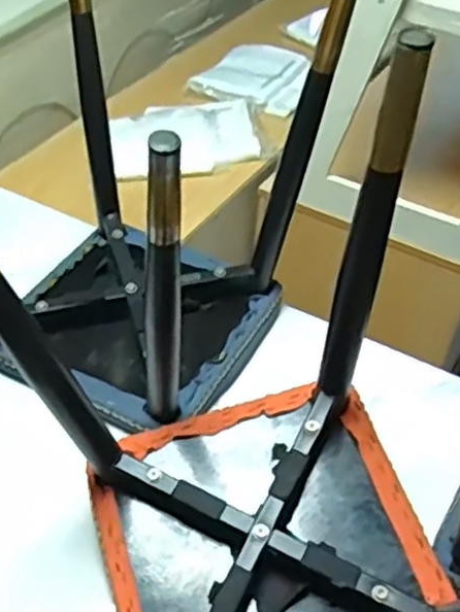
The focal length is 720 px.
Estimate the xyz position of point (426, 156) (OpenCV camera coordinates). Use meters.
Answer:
(0.412, -0.314, 1.567)

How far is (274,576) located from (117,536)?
15.8cm

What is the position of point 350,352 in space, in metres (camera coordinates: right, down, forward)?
(0.112, 0.044, 0.681)

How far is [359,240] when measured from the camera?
0.59 metres

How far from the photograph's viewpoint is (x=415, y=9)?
3.234ft

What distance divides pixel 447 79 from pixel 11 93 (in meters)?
0.83

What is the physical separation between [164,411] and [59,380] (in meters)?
0.20

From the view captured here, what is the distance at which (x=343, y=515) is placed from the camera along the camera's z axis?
0.71 metres

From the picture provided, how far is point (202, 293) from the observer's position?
0.92 meters

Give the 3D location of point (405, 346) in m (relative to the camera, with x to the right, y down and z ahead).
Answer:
(0.288, 0.068, 1.199)

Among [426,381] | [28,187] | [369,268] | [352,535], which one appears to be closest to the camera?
[369,268]

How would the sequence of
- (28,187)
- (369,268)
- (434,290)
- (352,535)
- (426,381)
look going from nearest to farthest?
(369,268), (352,535), (426,381), (434,290), (28,187)

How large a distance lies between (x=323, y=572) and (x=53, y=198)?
2.838 ft

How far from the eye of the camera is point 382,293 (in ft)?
3.84

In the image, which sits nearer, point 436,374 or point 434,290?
point 436,374

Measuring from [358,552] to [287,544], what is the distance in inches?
3.20

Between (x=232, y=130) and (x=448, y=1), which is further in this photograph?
(x=232, y=130)

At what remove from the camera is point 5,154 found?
1.41 metres

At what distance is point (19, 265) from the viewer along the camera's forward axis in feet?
3.44

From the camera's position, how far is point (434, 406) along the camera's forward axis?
87.2cm

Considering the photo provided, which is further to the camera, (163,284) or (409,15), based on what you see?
(409,15)

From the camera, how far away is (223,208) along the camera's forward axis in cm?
124.3

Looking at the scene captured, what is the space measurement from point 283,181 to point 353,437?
30.7 cm
